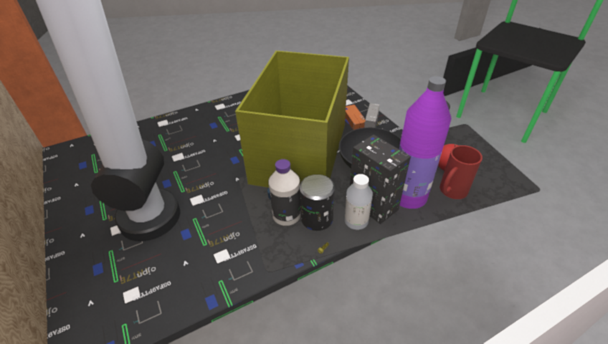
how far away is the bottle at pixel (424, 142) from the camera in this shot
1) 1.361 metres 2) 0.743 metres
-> 2)
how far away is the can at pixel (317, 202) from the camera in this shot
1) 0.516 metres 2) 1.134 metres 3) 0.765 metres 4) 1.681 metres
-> 3)
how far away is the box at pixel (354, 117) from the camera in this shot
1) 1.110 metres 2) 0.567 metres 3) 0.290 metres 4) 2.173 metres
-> 1)
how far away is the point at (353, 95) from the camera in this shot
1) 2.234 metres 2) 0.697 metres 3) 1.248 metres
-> 3)
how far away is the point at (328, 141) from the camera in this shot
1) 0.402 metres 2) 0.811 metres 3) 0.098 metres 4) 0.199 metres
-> 2)
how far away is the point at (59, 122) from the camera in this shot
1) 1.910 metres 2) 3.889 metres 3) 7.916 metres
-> 1)
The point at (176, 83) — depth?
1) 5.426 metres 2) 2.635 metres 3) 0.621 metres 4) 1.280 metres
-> 2)
